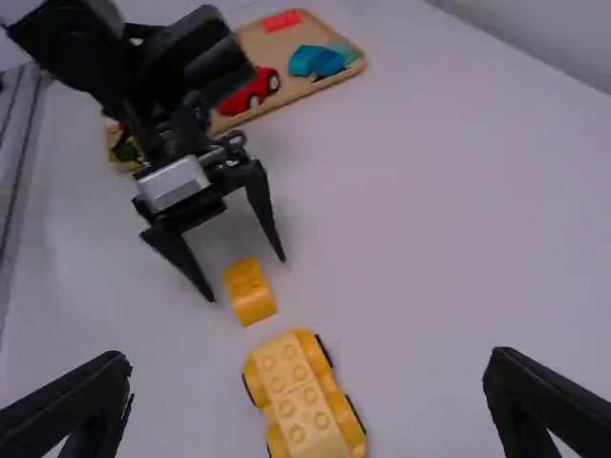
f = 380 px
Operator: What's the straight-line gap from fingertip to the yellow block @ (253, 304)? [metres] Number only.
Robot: 0.214
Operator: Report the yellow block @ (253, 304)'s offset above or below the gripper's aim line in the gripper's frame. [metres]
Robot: down 0.112
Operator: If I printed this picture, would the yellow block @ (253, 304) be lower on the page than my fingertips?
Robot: no
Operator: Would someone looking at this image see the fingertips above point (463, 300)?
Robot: no
